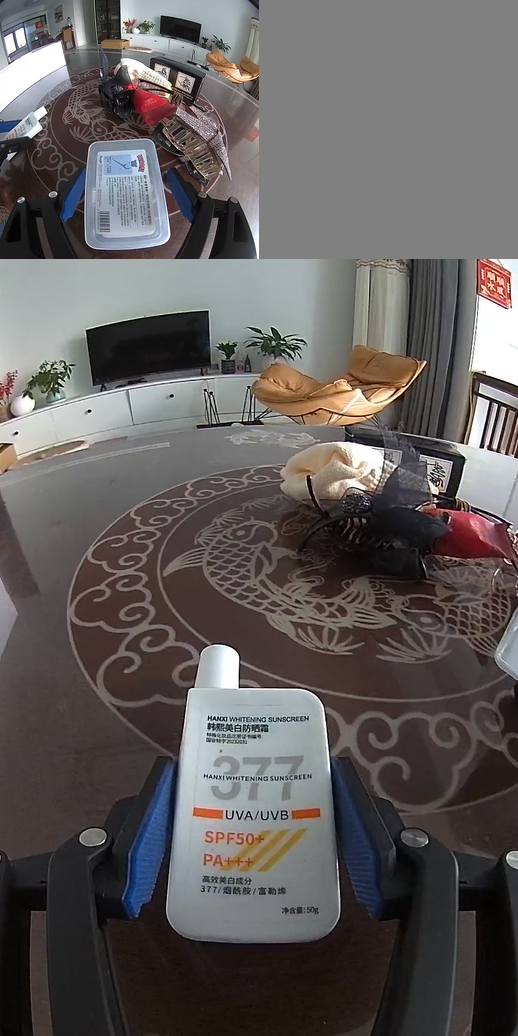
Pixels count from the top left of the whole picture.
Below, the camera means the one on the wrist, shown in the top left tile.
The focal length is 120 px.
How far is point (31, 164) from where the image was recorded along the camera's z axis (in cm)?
11.9

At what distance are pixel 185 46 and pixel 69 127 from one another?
270.7 centimetres

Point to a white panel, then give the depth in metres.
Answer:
[44,55], 0.264 metres

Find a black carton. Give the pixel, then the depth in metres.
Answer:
[179,75], 0.181 metres

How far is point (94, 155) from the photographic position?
3.84 inches

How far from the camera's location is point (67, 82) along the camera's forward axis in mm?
260

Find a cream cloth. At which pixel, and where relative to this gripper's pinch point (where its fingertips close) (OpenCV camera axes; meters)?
(143,71), offset (0.026, -0.137, 0.053)

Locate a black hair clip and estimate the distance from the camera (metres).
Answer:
(121, 107), 0.160 metres

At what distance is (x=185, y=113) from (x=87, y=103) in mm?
159

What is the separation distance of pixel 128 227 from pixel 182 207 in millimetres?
40

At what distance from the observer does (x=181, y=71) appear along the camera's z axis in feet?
0.577

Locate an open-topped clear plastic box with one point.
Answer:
[126,191]

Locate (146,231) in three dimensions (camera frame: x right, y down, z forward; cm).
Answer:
(1.1, 6.6, 5.9)

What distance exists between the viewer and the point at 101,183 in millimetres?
82

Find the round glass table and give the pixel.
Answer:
(60,159)

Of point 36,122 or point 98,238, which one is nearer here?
point 98,238

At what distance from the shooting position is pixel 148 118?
12.3cm

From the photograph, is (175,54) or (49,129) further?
(175,54)

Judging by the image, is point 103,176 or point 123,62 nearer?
point 103,176

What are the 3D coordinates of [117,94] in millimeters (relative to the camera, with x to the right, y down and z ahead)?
(-15, -42, 144)

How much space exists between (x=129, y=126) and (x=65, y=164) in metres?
0.094

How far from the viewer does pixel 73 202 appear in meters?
0.069

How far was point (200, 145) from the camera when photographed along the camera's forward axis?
0.099 metres
